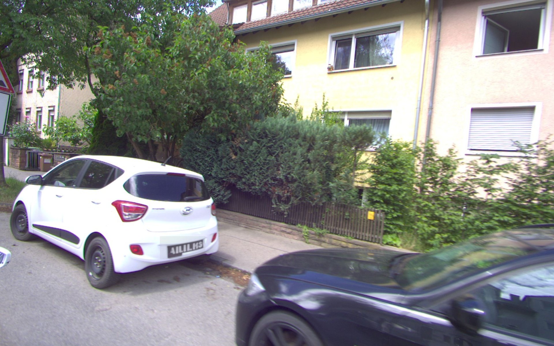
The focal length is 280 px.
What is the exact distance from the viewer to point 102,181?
362cm

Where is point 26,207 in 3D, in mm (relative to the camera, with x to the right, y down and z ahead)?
(-3887, 393, 4391)

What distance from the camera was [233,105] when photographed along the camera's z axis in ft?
20.3

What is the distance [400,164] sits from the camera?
5916mm

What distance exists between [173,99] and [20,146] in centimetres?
1512

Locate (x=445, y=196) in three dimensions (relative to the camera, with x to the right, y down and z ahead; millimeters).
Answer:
(3005, 269, 5125)

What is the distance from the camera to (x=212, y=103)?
6309 millimetres

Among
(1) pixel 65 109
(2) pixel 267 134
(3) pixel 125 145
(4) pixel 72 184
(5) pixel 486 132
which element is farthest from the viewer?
(1) pixel 65 109

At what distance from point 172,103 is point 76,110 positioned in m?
18.0

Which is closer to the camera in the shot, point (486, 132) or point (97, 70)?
point (97, 70)

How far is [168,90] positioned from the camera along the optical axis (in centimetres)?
632

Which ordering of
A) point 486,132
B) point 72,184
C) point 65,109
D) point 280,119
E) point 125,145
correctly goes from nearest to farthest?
1. point 72,184
2. point 280,119
3. point 486,132
4. point 125,145
5. point 65,109

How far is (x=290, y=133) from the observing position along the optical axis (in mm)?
6145

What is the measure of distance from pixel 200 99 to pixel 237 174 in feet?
6.60

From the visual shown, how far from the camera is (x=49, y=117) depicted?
19.9 metres

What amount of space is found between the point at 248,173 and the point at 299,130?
1518 mm

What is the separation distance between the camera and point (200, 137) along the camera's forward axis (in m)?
7.19

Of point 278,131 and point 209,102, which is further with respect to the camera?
point 209,102

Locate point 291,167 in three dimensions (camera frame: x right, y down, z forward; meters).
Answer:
(0.28, -0.26, 6.01)

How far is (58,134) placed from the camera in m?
16.1

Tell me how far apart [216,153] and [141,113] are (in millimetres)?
1963

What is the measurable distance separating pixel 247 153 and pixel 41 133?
59.0 feet

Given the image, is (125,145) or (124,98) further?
(125,145)
